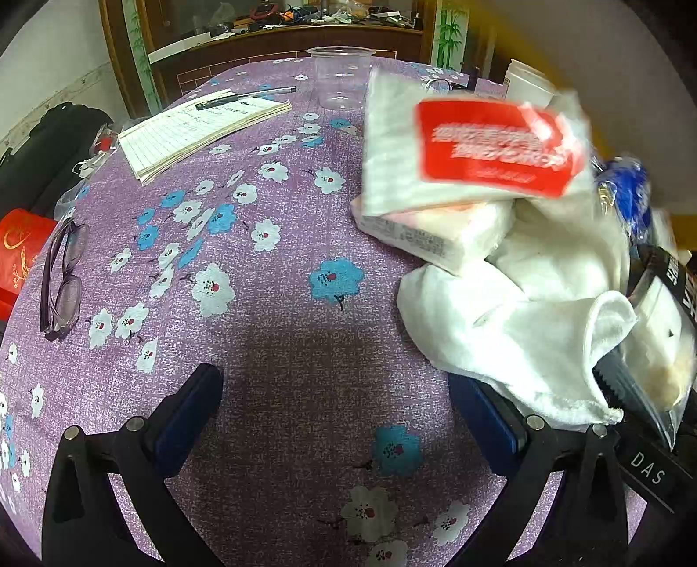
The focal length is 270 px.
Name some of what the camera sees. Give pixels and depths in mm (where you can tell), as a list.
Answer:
- purple flowered tablecloth [269, 306]: 128 mm
- pink-and-white tissue pack [436, 236]: 104 mm
- crumpled white towel [524, 332]
- pen [229, 99]: 289 mm

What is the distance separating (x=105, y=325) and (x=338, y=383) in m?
0.145

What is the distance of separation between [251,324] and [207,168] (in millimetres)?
162

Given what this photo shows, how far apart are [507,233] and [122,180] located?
0.338m

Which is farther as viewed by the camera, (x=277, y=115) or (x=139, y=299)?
(x=277, y=115)

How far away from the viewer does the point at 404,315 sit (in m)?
0.120

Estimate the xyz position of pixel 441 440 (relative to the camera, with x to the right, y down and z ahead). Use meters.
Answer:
(0.040, 0.066, 0.096)

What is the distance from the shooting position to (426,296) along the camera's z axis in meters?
0.106

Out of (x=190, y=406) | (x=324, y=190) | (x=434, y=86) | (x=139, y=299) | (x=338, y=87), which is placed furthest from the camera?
(x=434, y=86)

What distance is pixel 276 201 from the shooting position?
6.50 inches

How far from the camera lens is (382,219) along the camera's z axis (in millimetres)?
127

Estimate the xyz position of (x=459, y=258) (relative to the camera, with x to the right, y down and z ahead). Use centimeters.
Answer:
(4.4, -1.0, 10.0)

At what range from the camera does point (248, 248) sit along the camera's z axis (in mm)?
144

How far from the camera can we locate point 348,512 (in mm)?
78

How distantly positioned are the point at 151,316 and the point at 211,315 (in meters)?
0.042

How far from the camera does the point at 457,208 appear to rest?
105mm

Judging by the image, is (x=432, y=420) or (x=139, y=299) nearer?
(x=432, y=420)

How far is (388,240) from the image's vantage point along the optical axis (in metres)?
0.133
